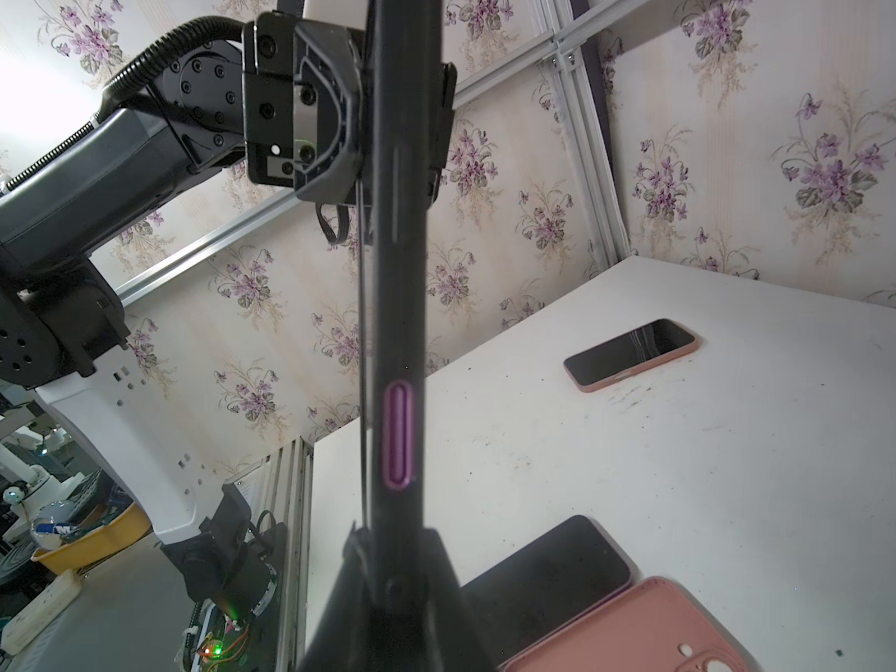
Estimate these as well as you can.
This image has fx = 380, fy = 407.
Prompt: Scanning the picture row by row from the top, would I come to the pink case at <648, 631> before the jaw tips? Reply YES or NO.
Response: NO

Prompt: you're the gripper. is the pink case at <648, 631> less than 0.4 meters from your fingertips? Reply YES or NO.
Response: YES

